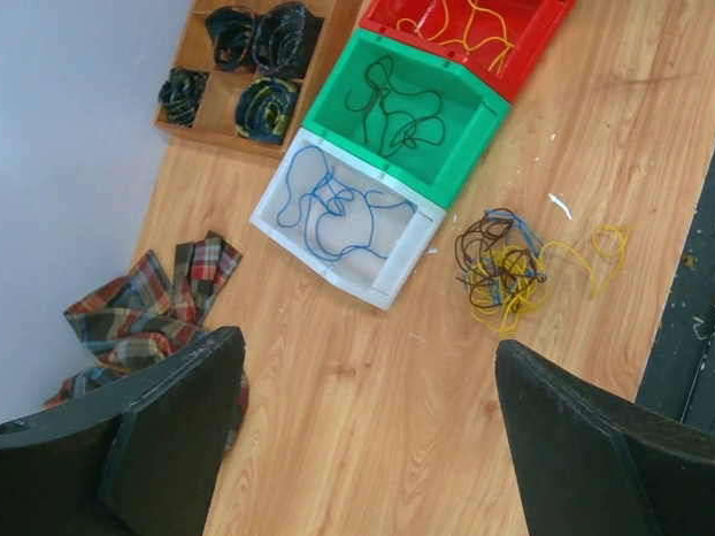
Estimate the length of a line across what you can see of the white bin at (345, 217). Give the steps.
Actual size ≈ 18.4 cm
Edge pixels: (273, 179), (416, 261)
Apparent size = sqrt((416 - 273)^2 + (261 - 179)^2) = 165 px
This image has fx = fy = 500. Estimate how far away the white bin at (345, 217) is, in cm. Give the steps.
Depth = focal length * actual size / apparent size = 500 * 18.4 / 165 = 55.8 cm
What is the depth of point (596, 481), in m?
0.082
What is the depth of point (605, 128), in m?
0.470
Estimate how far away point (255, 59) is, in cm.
61.4
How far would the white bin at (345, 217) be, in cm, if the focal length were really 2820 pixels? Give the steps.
Depth = focal length * actual size / apparent size = 2820 * 18.4 / 165 = 314.5 cm
